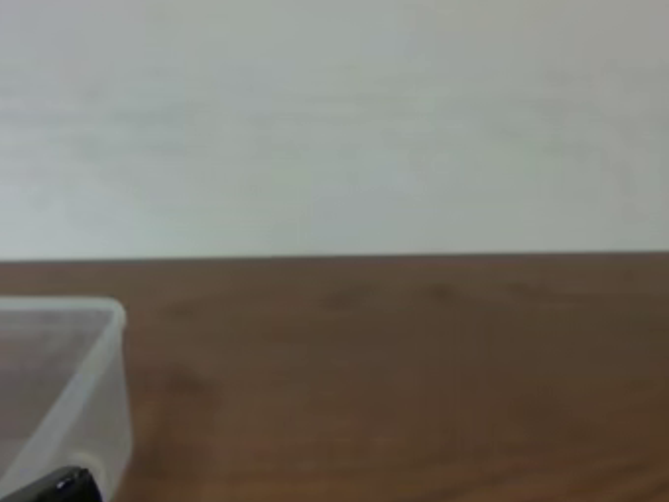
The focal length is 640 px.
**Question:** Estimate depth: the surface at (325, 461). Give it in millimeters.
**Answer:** roughly 385 mm

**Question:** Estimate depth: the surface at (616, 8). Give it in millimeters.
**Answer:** roughly 546 mm

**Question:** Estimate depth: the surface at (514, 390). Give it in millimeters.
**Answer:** roughly 440 mm

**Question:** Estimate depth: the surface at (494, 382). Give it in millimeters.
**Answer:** roughly 450 mm

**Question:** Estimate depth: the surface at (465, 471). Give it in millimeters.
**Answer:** roughly 372 mm

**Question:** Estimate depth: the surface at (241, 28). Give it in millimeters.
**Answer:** roughly 564 mm

